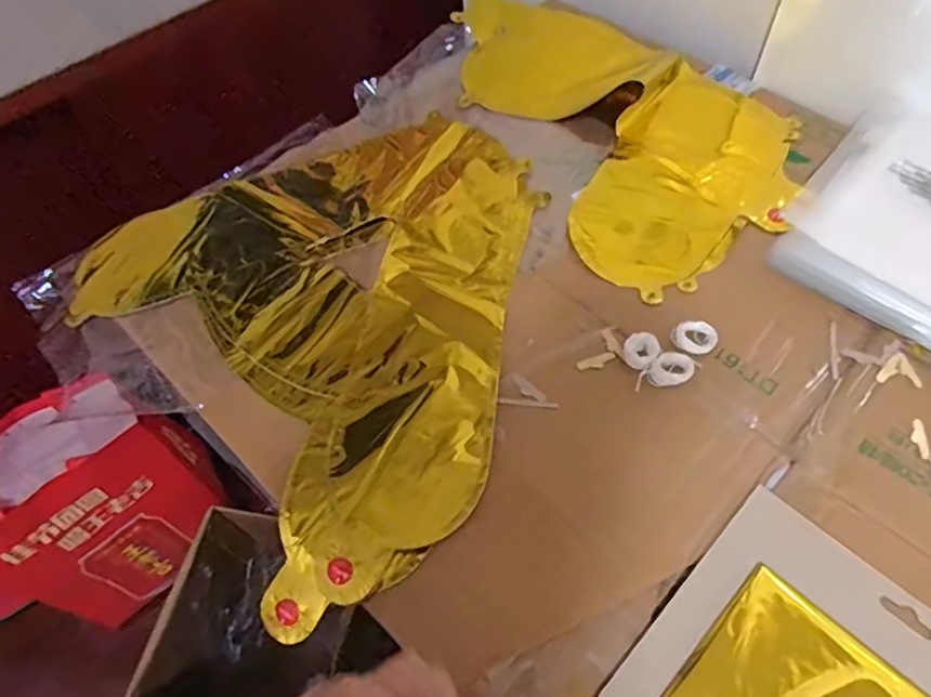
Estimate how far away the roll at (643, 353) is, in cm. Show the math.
Edges: (654, 335), (626, 364)
True span ≈ 2.8 cm
Apparent span = √((654 - 626)² + (364 - 335)²) = 40 px
Focal length ≈ 620 px
Distance = focal length · true span / apparent span = 620 · 2.8 / 40 = 43.4 cm
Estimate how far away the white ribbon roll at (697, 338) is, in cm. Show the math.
Edges: (670, 338), (718, 338)
True span ≈ 3.4 cm
Apparent span = 718 - 670 = 48 px
Distance = focal length · true span / apparent span = 620 · 3.4 / 48 = 43.9 cm
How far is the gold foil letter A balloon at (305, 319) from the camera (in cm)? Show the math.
Edges: (471, 127), (278, 641)
True span ≈ 42.3 cm
Apparent span = √((471 - 278)² + (641 - 127)²) = 549 px
Distance = focal length · true span / apparent span = 620 · 42.3 / 549 = 47.8 cm
